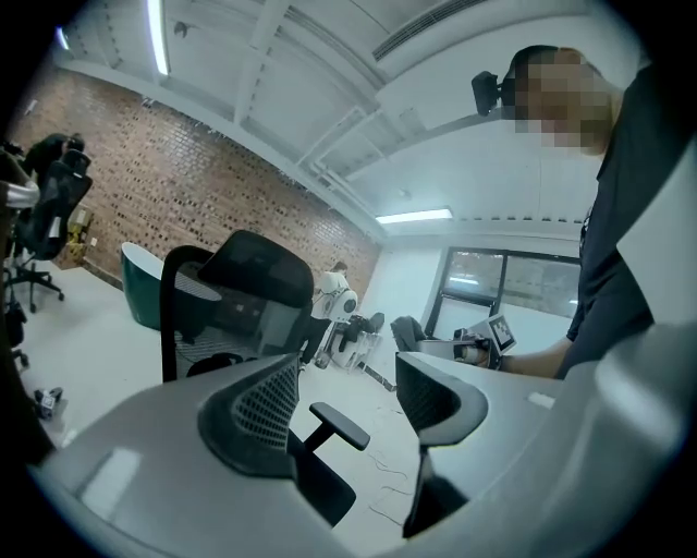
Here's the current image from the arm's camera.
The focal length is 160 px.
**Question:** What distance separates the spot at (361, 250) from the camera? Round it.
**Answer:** around 3.3 m

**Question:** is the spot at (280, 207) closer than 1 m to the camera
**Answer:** no

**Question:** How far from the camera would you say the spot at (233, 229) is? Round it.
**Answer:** around 1.9 m

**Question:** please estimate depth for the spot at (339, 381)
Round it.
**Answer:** around 2.1 m

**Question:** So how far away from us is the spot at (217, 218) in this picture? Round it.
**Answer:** around 1.7 m

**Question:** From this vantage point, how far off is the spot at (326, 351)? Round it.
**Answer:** around 2.8 m

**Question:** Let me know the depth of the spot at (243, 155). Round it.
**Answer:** around 1.7 m

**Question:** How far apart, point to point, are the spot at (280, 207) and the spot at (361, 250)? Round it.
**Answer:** around 1.7 m

